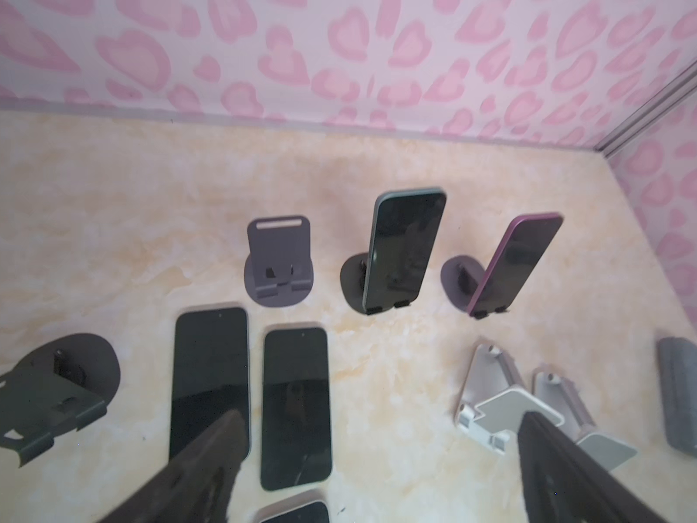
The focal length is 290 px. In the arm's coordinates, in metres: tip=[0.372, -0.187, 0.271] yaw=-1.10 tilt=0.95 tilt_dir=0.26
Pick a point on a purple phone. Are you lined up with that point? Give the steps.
Purple phone: at (532, 229)
Going straight down, the gripper lands at: (311, 418)
Error right in the image ≈ 0.201 m
Error up in the image ≈ 0.166 m
Image right, in the arm's axes = (cos(yaw), sin(yaw)) = (cos(-1.10), sin(-1.10)) = (0.454, -0.891)
Image up, in the arm's axes = (-sin(yaw), cos(yaw)) = (0.891, 0.454)
Move = error right × image right + error up × image up = 0.201 × (0.454, -0.891) + 0.166 × (0.891, 0.454) = (0.239, -0.104) m
New position = tip + move = (0.372, -0.187) + (0.239, -0.104) = (0.611, -0.291) m
Length of the move = √(0.239² + (-0.104)²) = 0.261 m
Lined up (within 0.02 m)? 0.261 ≥ 0.02, so no
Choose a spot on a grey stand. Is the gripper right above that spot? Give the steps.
Grey stand: at (279, 264)
Going straight down, the gripper lands at: (311, 418)
Error right in the image ≈ -0.050 m
Error up in the image ≈ 0.137 m
Image right, in the arm's axes = (cos(yaw), sin(yaw)) = (cos(-1.10), sin(-1.10)) = (0.454, -0.891)
Image up, in the arm's axes = (-sin(yaw), cos(yaw)) = (0.891, 0.454)
Move = error right × image right + error up × image up = -0.050 × (0.454, -0.891) + 0.137 × (0.891, 0.454) = (0.099, 0.107) m
New position = tip + move = (0.372, -0.187) + (0.099, 0.107) = (0.471, -0.080) m
Length of the move = √(0.099² + 0.107²) = 0.146 m
Lined up (within 0.02 m)? 0.146 ≥ 0.02, so no
